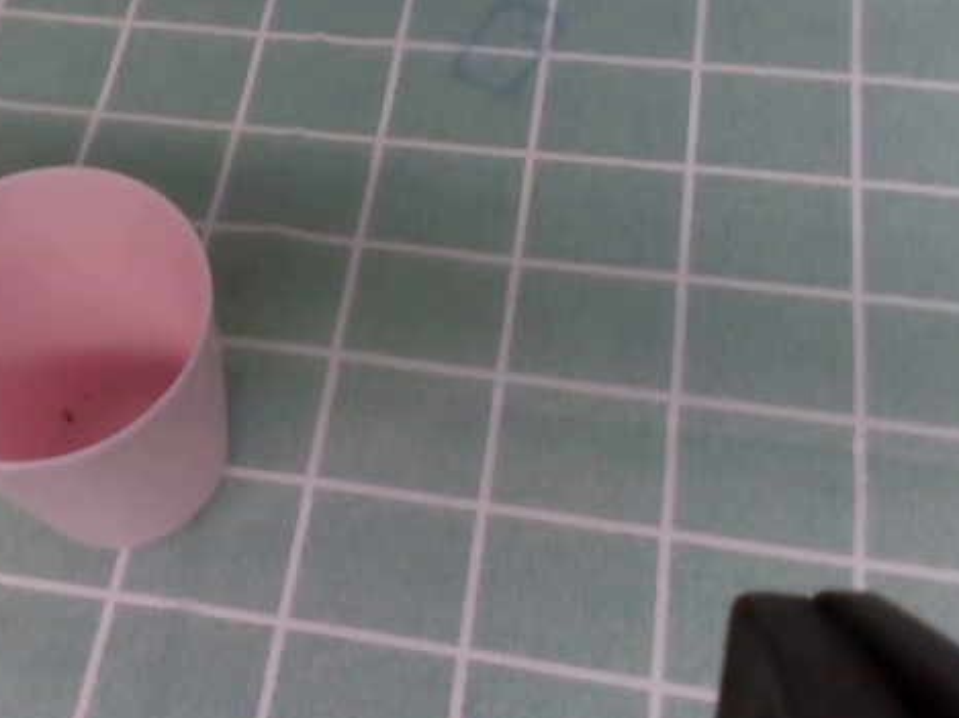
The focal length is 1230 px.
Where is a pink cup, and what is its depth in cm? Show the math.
Pixel: (50, 352)
Opposite edges: (25, 172), (68, 535)
Apparent size = sqrt((68 - 25)**2 + (535 - 172)**2) = 366 px
Physical size ~ 9.6 cm
Distance from the camera = focal length * physical size / apparent size = 1230 * 9.6 / 366 = 32.3 cm
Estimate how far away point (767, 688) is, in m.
0.098
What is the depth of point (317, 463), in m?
0.366
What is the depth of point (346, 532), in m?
0.354
